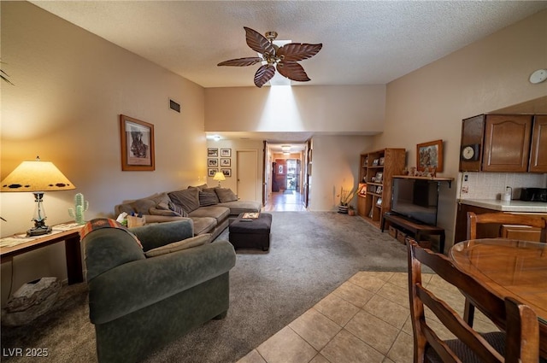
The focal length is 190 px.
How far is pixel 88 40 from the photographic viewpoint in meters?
2.32

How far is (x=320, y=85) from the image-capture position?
14.5 ft

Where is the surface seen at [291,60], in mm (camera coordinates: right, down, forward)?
(226, -1495, 2289)

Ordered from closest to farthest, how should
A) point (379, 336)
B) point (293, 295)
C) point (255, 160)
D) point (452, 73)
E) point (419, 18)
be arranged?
point (379, 336) < point (293, 295) < point (419, 18) < point (452, 73) < point (255, 160)

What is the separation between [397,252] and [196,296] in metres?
2.91

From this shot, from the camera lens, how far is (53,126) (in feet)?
6.65

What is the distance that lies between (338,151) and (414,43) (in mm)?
2812

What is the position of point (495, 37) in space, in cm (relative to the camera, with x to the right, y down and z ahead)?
(283, -184, 237)

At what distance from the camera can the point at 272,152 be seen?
32.8ft

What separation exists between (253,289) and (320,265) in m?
0.98

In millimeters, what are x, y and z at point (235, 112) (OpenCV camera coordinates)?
(-956, -1739, 4668)

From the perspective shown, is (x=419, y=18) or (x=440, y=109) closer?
(x=419, y=18)

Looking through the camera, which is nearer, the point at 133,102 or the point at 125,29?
the point at 125,29

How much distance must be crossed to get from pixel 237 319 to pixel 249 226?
132 cm

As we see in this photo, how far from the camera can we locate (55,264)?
203cm

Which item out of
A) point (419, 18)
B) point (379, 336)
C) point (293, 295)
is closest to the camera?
point (379, 336)

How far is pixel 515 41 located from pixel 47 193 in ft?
18.3

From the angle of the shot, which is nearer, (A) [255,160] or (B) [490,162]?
(B) [490,162]

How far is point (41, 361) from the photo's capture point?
1.24 m

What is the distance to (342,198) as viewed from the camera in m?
5.38

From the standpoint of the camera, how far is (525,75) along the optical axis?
6.84 feet

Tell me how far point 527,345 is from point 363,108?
4.81 meters

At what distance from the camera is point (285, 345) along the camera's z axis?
1.35m
